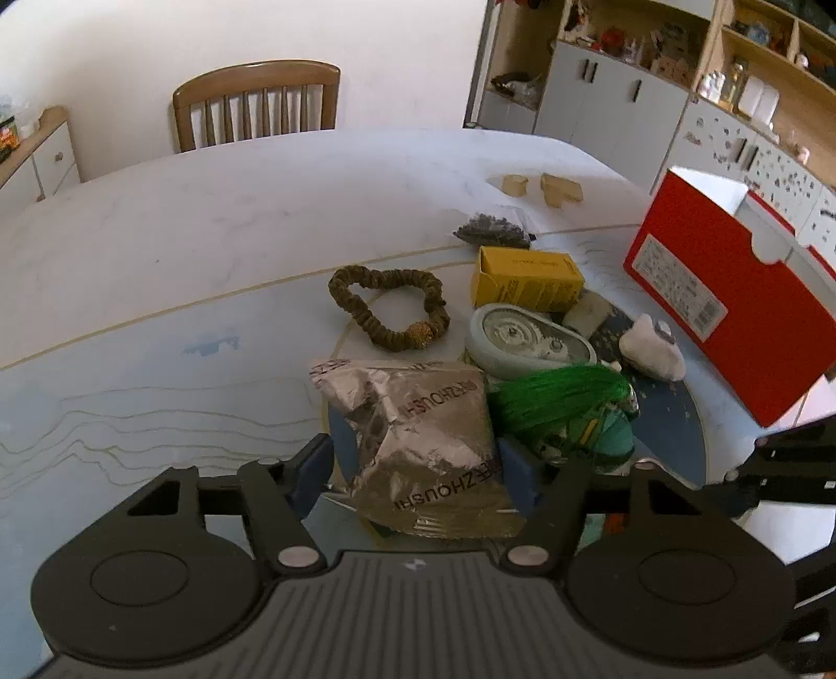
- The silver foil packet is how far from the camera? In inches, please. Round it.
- 5 inches, roughly.
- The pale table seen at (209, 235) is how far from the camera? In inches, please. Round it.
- 11 inches, roughly.
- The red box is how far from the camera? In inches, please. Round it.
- 9 inches, roughly.
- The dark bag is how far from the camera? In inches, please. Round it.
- 11 inches, roughly.
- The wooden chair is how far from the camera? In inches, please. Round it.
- 30 inches, roughly.
